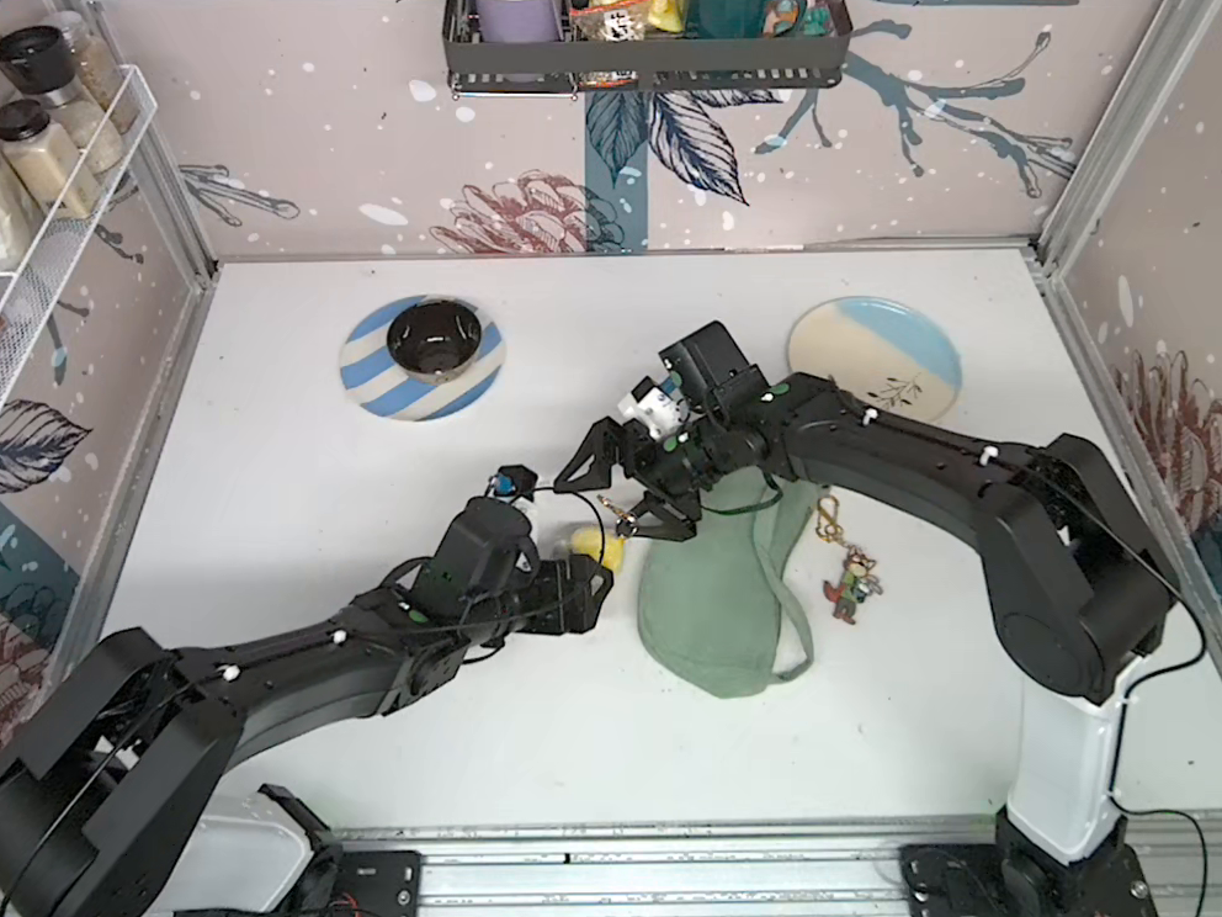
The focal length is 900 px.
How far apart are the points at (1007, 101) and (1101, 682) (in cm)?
84.2
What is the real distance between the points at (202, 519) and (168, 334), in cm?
32.7
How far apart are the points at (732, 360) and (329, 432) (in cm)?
52.8
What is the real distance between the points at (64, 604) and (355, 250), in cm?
56.0
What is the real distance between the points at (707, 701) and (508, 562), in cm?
27.8
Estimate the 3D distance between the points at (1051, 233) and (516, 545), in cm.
94.1
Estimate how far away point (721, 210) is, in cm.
124.9
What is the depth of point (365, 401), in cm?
108.0
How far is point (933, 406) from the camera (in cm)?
106.4
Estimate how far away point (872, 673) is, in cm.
90.4
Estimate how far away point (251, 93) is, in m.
1.090
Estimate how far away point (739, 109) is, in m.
1.145
